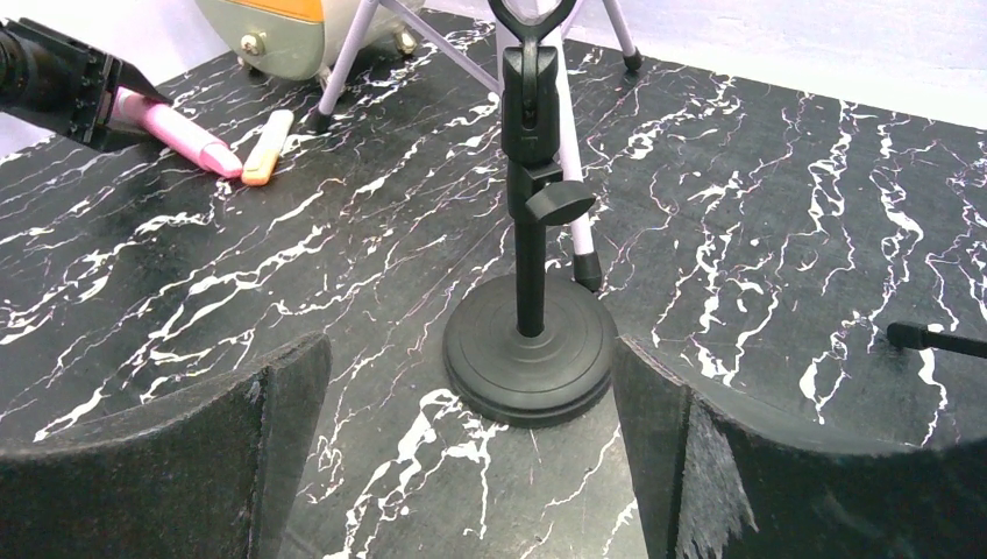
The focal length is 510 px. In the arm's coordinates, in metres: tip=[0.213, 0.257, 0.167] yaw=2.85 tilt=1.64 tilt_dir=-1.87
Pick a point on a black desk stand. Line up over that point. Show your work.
Black desk stand: at (528, 344)
Going straight down, the gripper lands at: (501, 524)
Gap right in the image ≈ 0.020 m
Gap up in the image ≈ 0.096 m
Image right, in the arm's axes = (cos(yaw), sin(yaw)) = (cos(2.85), sin(2.85)) = (-0.958, 0.287)
Image up, in the arm's axes = (-sin(yaw), cos(yaw)) = (-0.287, -0.958)
Move = gap right * image right + gap up * image up = 0.020 * (-0.958, 0.287) + 0.096 * (-0.287, -0.958) = (-0.047, -0.086) m
New position = tip + move = (0.213, 0.257) + (-0.047, -0.086) = (0.166, 0.171) m
Distance to move = sqrt((-0.047)^2 + (-0.086)^2) = 0.098 m
Lined up before the move (within 0.02 m)? 0.098 >= 0.02, so no
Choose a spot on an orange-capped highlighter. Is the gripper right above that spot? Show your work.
Orange-capped highlighter: at (258, 168)
Going straight down, the gripper lands at: (501, 524)
Gap right in the image ≈ -0.217 m
Gap up in the image ≈ 0.314 m
Image right, in the arm's axes = (cos(yaw), sin(yaw)) = (cos(2.85), sin(2.85)) = (-0.958, 0.287)
Image up, in the arm's axes = (-sin(yaw), cos(yaw)) = (-0.287, -0.958)
Move = gap right * image right + gap up * image up = -0.217 * (-0.958, 0.287) + 0.314 * (-0.287, -0.958) = (0.118, -0.363) m
New position = tip + move = (0.213, 0.257) + (0.118, -0.363) = (0.331, -0.106) m
Distance to move = sqrt(0.118^2 + (-0.363)^2) = 0.382 m
Lined up (within 0.02 m)? 0.382 >= 0.02, so no
